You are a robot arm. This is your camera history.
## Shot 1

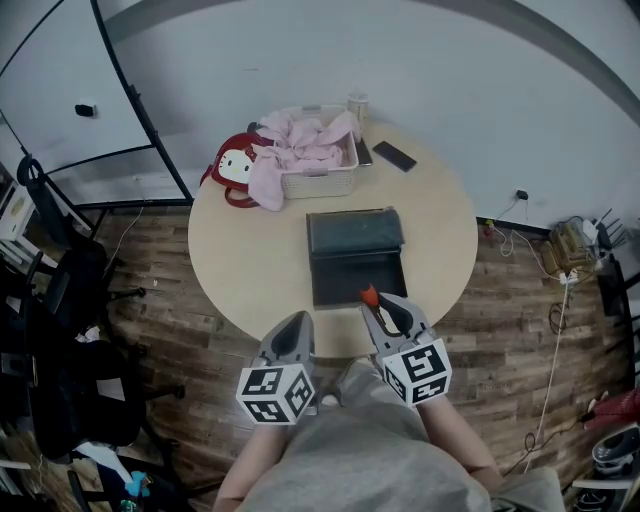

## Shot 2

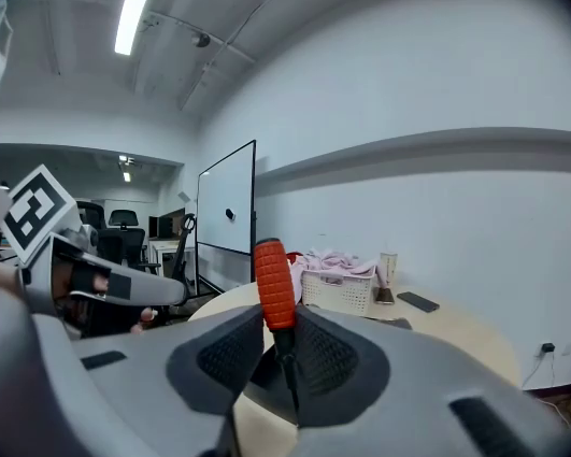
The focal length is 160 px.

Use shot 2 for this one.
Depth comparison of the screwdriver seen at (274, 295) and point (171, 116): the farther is point (171, 116).
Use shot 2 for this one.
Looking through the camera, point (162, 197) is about 13 ft away.
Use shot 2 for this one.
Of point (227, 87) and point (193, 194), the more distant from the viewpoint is point (193, 194).
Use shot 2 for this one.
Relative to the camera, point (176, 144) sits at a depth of 7 ft.
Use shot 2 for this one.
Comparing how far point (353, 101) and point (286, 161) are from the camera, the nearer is point (353, 101).
